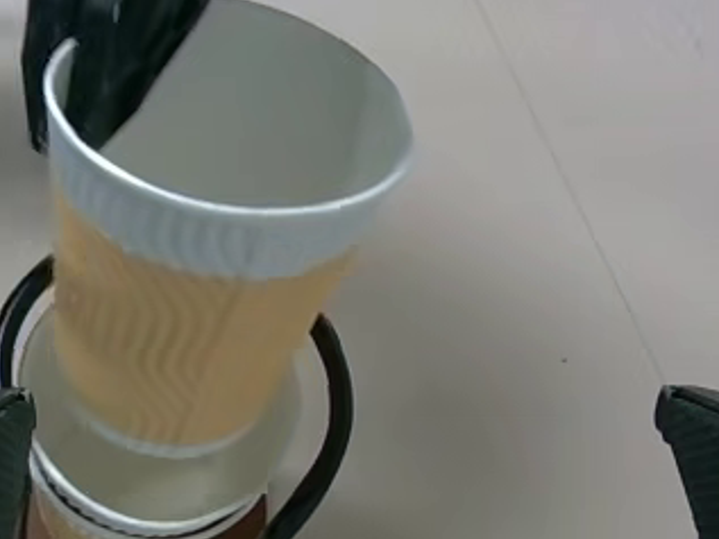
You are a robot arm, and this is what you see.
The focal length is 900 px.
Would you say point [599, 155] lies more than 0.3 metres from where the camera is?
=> yes
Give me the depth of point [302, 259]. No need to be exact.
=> 16 centimetres
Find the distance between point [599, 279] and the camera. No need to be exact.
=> 45 centimetres
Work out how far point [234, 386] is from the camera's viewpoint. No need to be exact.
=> 19 centimetres
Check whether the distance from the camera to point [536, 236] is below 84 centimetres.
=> yes
